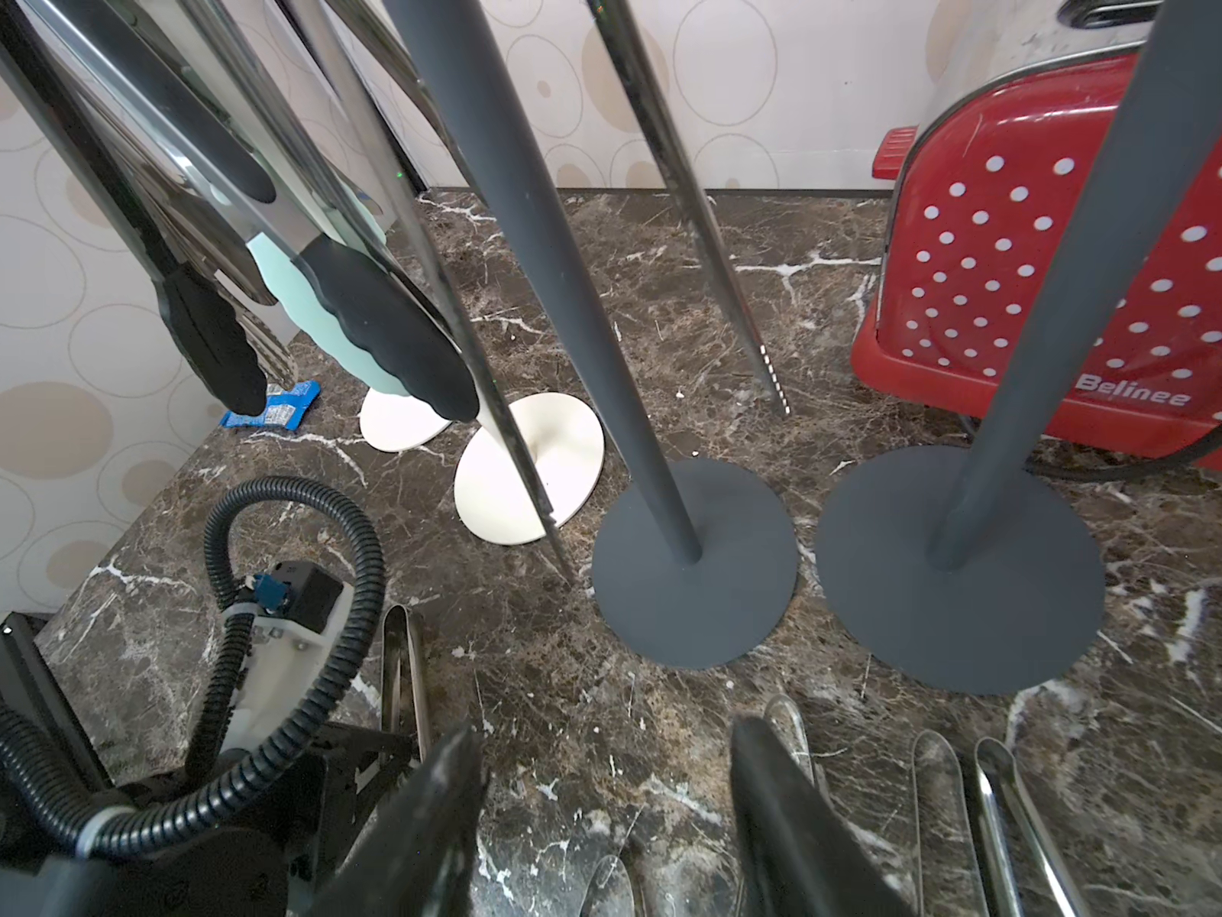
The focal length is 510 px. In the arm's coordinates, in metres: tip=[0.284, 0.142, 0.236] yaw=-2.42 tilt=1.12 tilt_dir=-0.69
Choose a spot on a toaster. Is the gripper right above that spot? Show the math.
Toaster: pixel (1169, 325)
Going straight down, the gripper lands at: (743, 818)
Gap right in the picture ≈ 0.225 m
Gap up in the picture ≈ 0.166 m
Picture right, in the arm's axes = (cos(yaw), sin(yaw)) = (cos(-2.42), sin(-2.42)) = (-0.751, -0.661)
Picture up, in the arm's axes = (-sin(yaw), cos(yaw)) = (0.661, -0.751)
Move = gap right * picture right + gap up * picture up = 0.225 * (-0.751, -0.661) + 0.166 * (0.661, -0.751) = (-0.059, -0.273) m
Target = tip + move = (0.284, 0.142) + (-0.059, -0.273) = (0.225, -0.131) m
Distance to move = sqrt((-0.059)^2 + (-0.273)^2) = 0.279 m
Lined up (within 0.02 m)? 0.279 >= 0.02, so no
